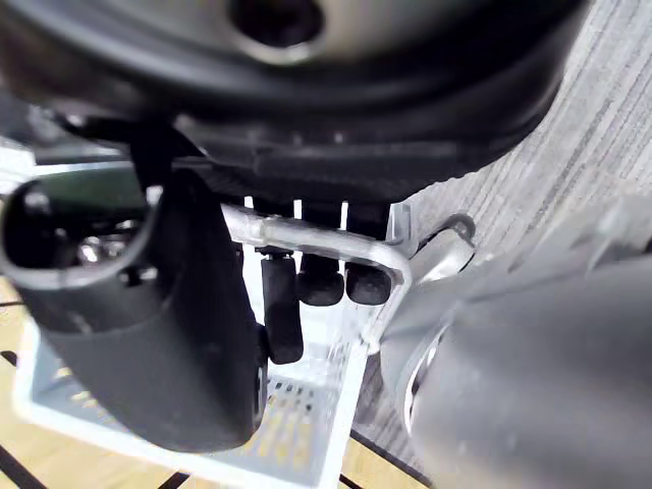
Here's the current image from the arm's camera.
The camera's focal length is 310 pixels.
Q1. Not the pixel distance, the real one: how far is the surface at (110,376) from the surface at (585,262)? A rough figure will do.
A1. About 0.12 meters.

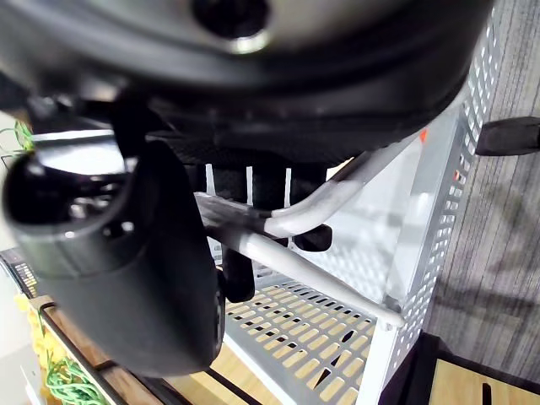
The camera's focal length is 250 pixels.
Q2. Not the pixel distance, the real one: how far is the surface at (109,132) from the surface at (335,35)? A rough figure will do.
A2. About 0.04 meters.

